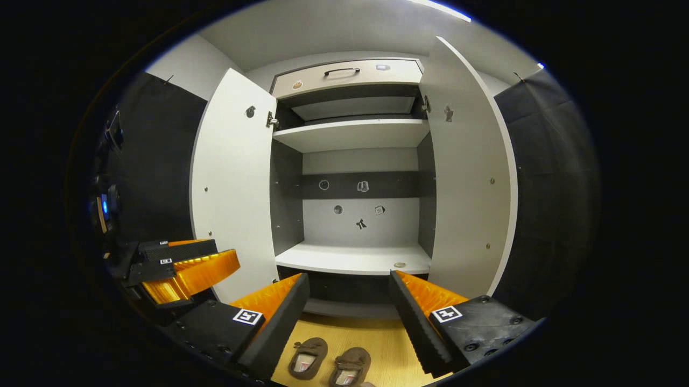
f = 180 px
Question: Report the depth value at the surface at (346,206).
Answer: 70.3 cm

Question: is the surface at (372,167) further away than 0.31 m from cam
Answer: yes

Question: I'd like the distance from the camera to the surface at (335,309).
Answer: 45.4 cm

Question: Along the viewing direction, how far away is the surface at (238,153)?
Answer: 34.8 cm

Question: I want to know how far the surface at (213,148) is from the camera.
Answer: 26.8 cm

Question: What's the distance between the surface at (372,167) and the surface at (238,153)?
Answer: 50.5 cm

